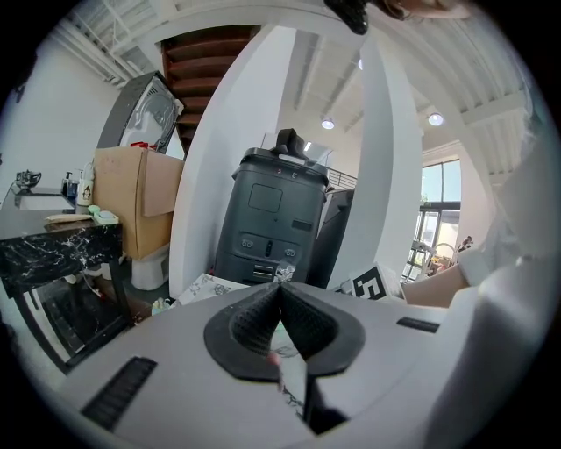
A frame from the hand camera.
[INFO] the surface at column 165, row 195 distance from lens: 47.4 centimeters
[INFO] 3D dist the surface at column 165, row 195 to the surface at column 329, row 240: 106.5 centimeters
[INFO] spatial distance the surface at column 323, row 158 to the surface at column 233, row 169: 540.9 centimeters
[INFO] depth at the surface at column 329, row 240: 98.7 centimeters
